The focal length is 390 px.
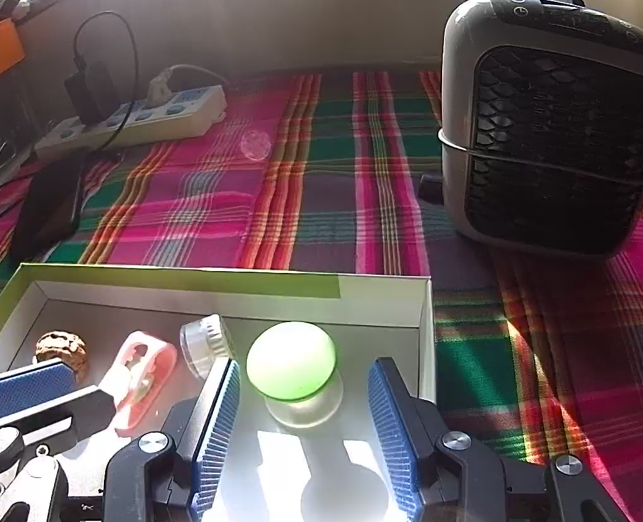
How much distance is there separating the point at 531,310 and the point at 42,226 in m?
0.358

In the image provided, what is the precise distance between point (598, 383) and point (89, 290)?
0.275 meters

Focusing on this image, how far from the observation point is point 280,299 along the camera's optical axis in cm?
17.3

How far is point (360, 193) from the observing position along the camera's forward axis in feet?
0.830

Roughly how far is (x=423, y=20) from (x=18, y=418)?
497mm

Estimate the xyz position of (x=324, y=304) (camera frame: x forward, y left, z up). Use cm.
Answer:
(17.0, -0.1, -1.9)

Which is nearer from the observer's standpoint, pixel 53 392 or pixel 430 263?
pixel 53 392

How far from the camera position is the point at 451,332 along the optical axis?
17.3cm

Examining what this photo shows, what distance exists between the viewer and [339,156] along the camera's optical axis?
0.289 meters

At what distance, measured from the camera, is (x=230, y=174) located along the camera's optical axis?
28.7 centimetres

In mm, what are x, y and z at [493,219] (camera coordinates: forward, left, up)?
(184, -88, 21)

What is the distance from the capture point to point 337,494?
127mm

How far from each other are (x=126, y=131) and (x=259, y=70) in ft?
0.634

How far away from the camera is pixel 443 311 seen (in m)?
0.181

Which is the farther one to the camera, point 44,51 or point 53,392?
point 44,51

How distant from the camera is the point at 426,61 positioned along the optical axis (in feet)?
1.382

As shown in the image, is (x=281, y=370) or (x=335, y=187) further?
(x=335, y=187)

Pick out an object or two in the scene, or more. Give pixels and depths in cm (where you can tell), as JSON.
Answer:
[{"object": "green suction-cup mushroom", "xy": [293, 368], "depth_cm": 13.5}, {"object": "power strip", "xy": [138, 118], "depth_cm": 35.0}, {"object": "walnut", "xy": [61, 349], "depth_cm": 15.7}, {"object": "grey portable fan", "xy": [555, 126], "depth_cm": 14.1}, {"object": "clear ribbed cap", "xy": [208, 336]}, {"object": "black phone", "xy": [51, 206], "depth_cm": 28.7}]
